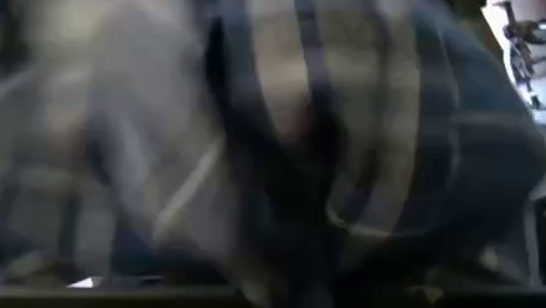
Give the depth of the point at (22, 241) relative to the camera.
~6.6 cm
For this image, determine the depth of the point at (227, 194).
~6.5 cm
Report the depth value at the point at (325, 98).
~6.3 cm
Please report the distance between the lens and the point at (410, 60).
~6.7 cm
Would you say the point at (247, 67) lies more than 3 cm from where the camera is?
Yes
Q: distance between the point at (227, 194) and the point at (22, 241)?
~3.7 cm
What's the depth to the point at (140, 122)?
~6.2 cm
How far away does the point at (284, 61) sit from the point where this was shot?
~6.2 cm
